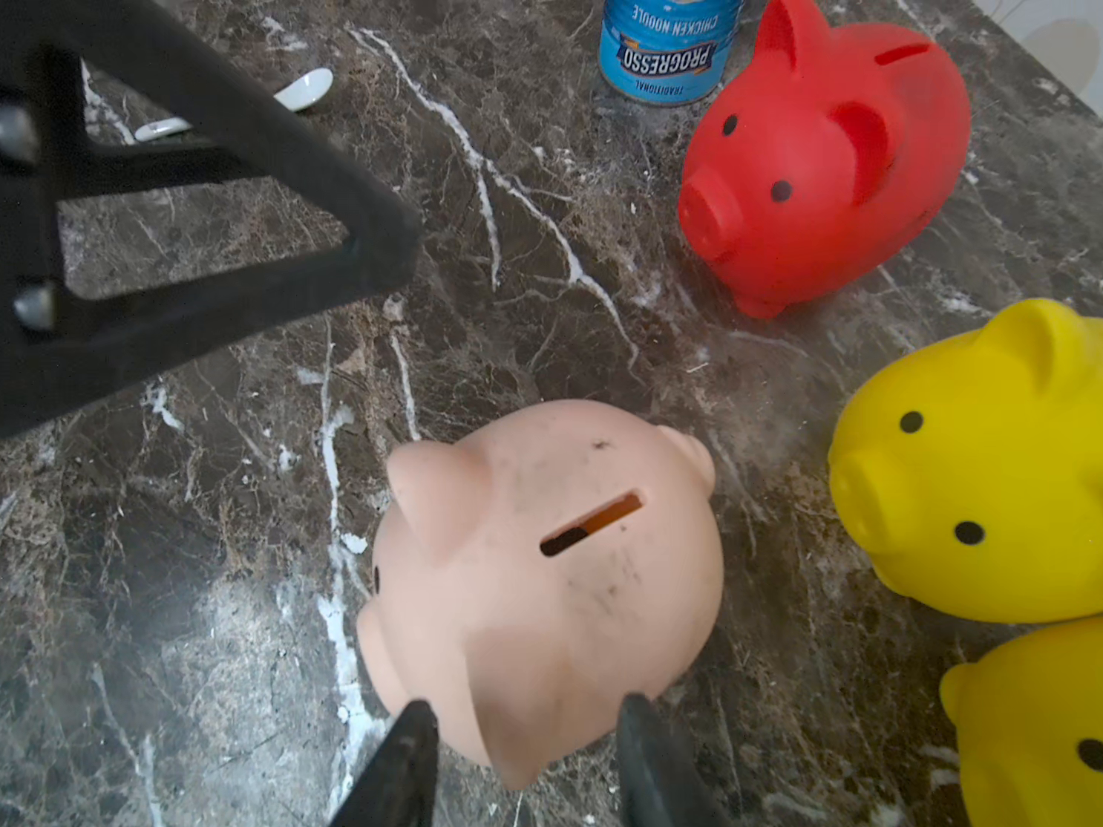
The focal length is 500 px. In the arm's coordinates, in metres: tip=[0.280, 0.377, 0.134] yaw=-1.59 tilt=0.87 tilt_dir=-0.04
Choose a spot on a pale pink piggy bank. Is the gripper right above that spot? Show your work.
Pale pink piggy bank: pixel (548, 561)
Going straight down, the gripper lands at: (524, 719)
Gap right in the image: about 0.005 m
Gap up in the image: about 0.032 m
Image right, in the arm's axes = (cos(yaw), sin(yaw)) = (cos(-1.59), sin(-1.59)) = (-0.019, -1.000)
Image up, in the arm's axes = (-sin(yaw), cos(yaw)) = (1.000, -0.019)
Move = gap right * image right + gap up * image up = 0.005 * (-0.019, -1.000) + 0.032 * (1.000, -0.019) = (0.032, -0.006) m
Target = tip + move = (0.280, 0.377) + (0.032, -0.006) = (0.312, 0.371) m
Distance to move = sqrt(0.032^2 + (-0.006)^2) = 0.033 m
Lined up (within 0.02 m)? 0.033 >= 0.02, so no
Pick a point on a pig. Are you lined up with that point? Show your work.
Pig: pixel (825, 156)
Going straight down, the gripper lands at: (524, 719)
Gap right in the image: about 0.114 m
Gap up in the image: about 0.177 m
Image right, in the arm's axes = (cos(yaw), sin(yaw)) = (cos(-1.59), sin(-1.59)) = (-0.019, -1.000)
Image up, in the arm's axes = (-sin(yaw), cos(yaw)) = (1.000, -0.019)
Move = gap right * image right + gap up * image up = 0.114 * (-0.019, -1.000) + 0.177 * (1.000, -0.019) = (0.175, -0.117) m
Target = tip + move = (0.280, 0.377) + (0.175, -0.117) = (0.455, 0.260) m
Distance to move = sqrt(0.175^2 + (-0.117)^2) = 0.211 m
Lined up (within 0.02 m)? 0.211 >= 0.02, so no
